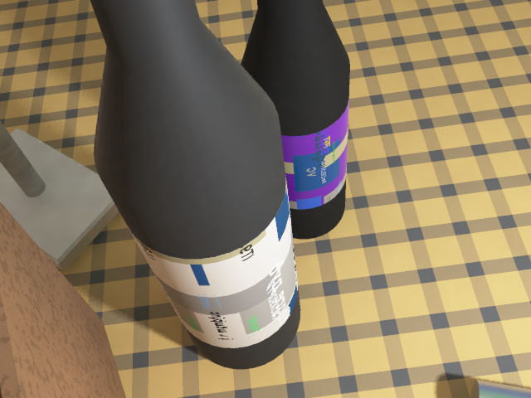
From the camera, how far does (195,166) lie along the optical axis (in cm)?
20.6

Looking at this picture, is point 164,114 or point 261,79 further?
point 261,79

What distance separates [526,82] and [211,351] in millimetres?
333

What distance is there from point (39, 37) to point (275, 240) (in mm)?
413

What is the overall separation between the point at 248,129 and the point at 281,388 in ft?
0.676

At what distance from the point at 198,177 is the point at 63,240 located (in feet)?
0.803

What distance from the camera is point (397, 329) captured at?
375mm

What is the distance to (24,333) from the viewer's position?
23.0cm

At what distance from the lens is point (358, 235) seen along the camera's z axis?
0.416 meters

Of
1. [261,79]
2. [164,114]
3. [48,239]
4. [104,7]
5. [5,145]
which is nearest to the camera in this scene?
[104,7]

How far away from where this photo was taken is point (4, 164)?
40.9 cm

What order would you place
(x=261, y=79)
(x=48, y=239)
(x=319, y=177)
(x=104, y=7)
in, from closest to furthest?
(x=104, y=7), (x=261, y=79), (x=319, y=177), (x=48, y=239)

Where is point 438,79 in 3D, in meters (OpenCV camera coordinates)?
(0.144, -0.100, 0.490)

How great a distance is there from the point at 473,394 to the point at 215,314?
0.531 feet

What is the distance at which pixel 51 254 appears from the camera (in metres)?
0.413

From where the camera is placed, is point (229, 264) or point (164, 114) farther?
point (229, 264)

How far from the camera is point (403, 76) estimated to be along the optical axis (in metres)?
0.495

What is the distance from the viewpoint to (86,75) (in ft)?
1.746

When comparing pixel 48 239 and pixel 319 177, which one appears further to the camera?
pixel 48 239

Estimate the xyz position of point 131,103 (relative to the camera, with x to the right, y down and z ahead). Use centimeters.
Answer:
(-4.4, -3.2, 19.4)

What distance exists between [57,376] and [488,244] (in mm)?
289

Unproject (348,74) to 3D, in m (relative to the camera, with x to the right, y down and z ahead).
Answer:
(0.044, -0.066, 0.312)

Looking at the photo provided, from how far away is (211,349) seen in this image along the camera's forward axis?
34.9 centimetres
